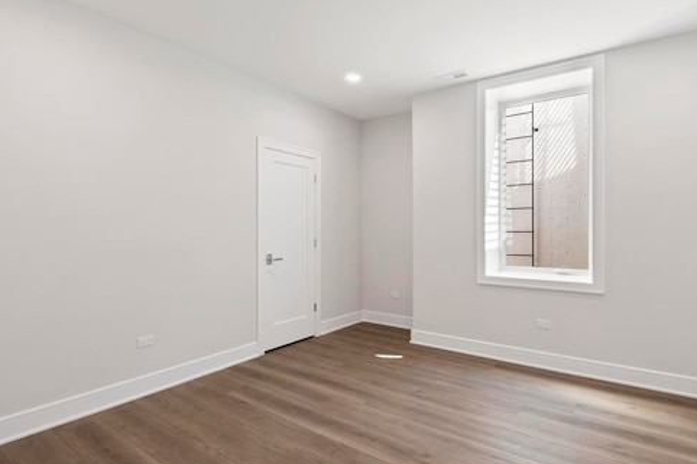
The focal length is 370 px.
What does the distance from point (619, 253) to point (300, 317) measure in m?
3.37

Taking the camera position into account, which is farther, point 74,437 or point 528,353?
point 528,353

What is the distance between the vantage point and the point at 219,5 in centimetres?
270

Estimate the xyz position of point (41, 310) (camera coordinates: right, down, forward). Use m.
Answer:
(-2.07, 0.53, 2.60)

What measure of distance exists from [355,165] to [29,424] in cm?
423

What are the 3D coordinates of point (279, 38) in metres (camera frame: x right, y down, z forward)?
(-0.56, -1.63, 3.14)

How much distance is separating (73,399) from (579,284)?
13.7ft

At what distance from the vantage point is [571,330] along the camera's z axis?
331cm

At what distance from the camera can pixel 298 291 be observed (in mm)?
4489

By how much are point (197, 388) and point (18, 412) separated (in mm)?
1118

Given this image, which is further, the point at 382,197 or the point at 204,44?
the point at 382,197

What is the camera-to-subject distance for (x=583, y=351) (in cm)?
325

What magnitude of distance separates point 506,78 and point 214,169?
3.07 m

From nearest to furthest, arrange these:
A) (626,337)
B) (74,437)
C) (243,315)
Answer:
1. (74,437)
2. (626,337)
3. (243,315)

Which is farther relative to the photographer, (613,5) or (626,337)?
(626,337)

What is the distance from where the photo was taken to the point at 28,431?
2.51 meters

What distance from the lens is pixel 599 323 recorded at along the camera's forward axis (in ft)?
10.4

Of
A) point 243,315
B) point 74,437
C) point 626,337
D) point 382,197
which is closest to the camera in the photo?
point 74,437

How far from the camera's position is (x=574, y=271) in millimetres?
3603

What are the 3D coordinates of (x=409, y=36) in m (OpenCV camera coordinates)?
(0.52, -1.62, 3.05)

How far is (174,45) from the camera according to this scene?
3.33 m

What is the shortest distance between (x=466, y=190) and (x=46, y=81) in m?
3.67

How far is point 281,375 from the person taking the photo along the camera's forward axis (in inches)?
135
